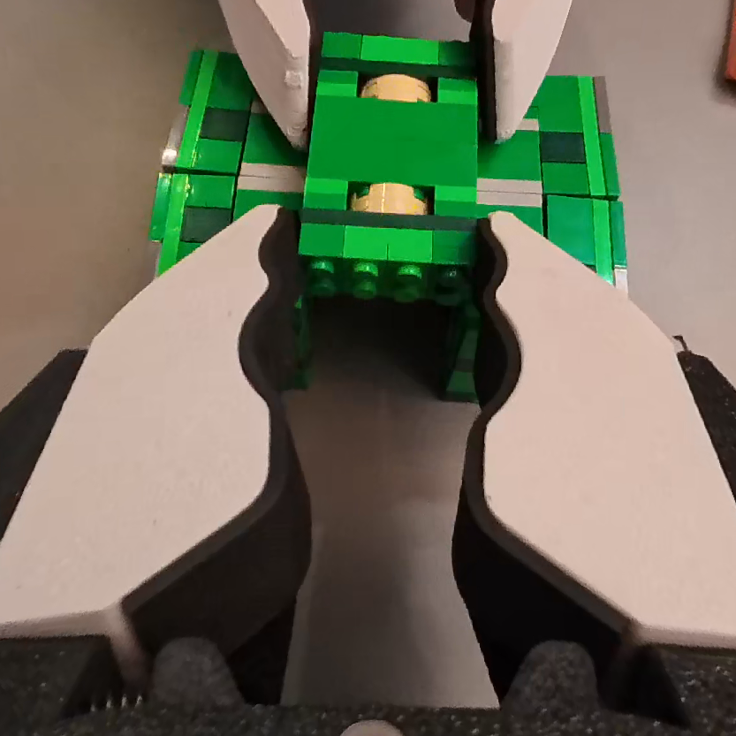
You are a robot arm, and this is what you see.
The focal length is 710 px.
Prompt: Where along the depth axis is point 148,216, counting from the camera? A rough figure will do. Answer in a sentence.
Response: The photo places point 148,216 at a depth of 0.20m.

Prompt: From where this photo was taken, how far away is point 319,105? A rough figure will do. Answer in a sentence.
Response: In this image, the depth of point 319,105 is roughly 0.13m.

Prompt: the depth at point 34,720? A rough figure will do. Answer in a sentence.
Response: Point 34,720 lies at roughly 0.06m from the camera.

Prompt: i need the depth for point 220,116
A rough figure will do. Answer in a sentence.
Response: Point 220,116 appears at a camera distance of 0.15m.

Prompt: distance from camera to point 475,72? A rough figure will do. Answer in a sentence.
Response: Point 475,72 has a depth from the camera of 0.14m.

